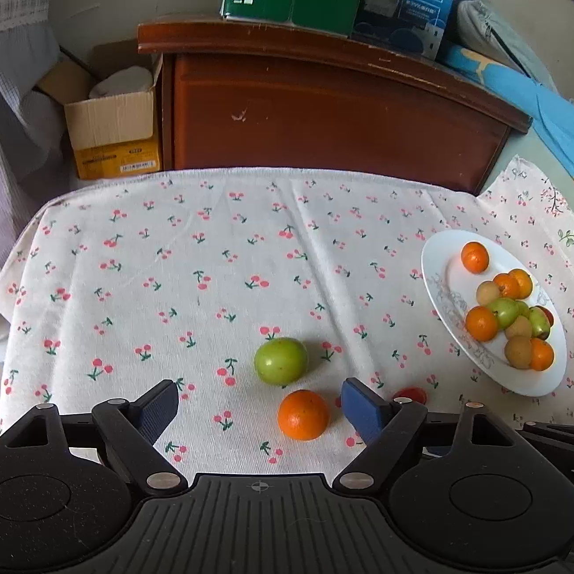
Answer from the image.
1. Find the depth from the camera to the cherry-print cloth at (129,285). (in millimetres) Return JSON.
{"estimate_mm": 232}
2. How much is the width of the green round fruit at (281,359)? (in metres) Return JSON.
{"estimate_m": 0.032}
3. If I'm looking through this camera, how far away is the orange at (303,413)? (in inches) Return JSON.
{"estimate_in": 6.7}
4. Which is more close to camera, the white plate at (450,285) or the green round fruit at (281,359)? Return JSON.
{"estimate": "green round fruit"}
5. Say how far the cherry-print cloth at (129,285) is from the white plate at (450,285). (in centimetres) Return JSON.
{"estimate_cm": 28.2}
